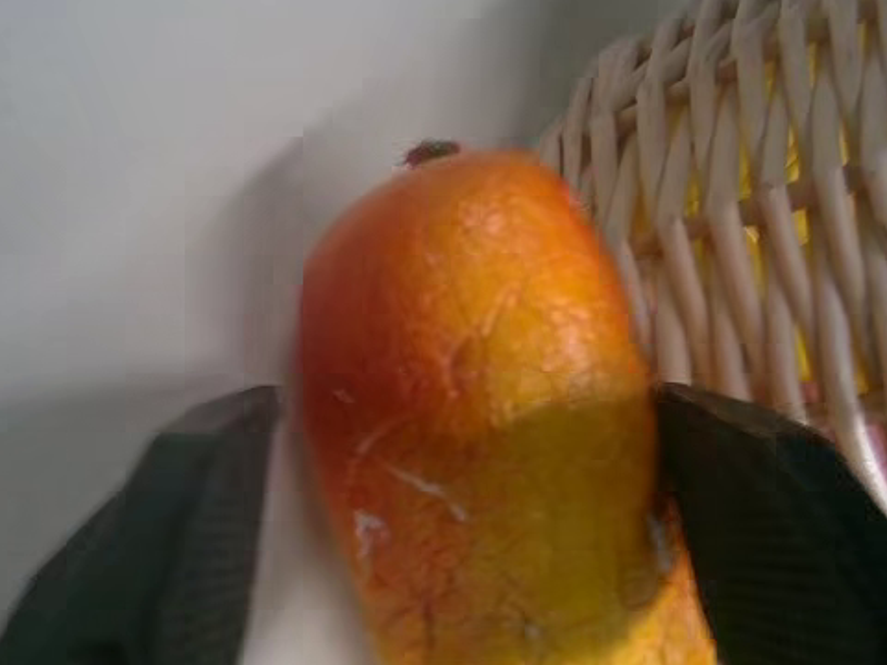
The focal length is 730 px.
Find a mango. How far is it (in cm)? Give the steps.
Location: (477, 457)
Endpoints: (329, 526), (655, 452)
Size in the image = sqrt((655 - 329)^2 + (526 - 452)^2) = 334 px
Physical size: about 4.2 cm
Distance = focal length * physical size / size in the image = 730 * 4.2 / 334 = 9.2 cm
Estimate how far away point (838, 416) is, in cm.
10.5
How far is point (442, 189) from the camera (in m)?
0.089
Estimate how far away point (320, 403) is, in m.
0.093
